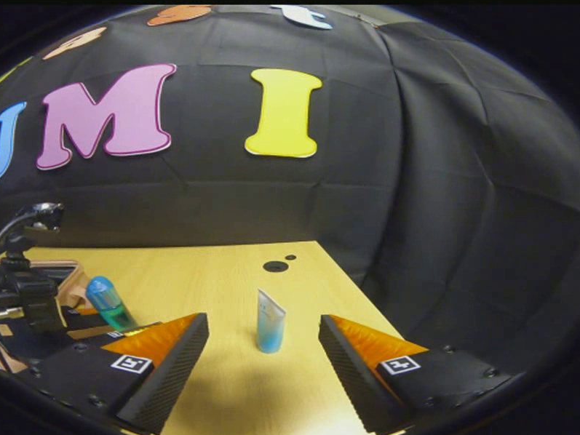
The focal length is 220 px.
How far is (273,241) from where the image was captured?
1.987 ft

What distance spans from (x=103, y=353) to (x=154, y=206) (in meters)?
0.496

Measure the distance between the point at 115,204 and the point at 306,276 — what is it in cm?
50.5

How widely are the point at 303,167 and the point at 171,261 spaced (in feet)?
1.306

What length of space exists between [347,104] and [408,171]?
29.8 cm

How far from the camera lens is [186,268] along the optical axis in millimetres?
415

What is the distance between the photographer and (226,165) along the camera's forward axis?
46.8 cm

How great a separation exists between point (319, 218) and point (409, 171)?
0.345 metres

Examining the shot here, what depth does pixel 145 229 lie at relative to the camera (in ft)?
1.598

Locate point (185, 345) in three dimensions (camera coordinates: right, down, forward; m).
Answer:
(-0.051, 0.072, 0.082)

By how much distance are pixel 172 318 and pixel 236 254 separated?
257 millimetres

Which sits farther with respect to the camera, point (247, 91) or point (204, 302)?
point (247, 91)

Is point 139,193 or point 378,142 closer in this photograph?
point 139,193

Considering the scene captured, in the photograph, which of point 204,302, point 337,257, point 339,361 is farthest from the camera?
point 337,257

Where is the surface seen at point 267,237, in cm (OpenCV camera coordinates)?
(-6.1, 6.1, 59.5)

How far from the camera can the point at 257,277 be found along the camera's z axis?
0.405m

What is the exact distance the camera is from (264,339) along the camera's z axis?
0.715ft

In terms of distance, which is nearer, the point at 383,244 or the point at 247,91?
the point at 247,91

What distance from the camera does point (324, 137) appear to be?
1.626 ft

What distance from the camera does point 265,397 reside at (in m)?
0.153

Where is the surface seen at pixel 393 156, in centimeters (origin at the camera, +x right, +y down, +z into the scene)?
(31.1, -21.3, 57.1)

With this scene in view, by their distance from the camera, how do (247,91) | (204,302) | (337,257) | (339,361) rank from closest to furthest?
(339,361), (204,302), (247,91), (337,257)

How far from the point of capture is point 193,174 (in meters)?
0.455
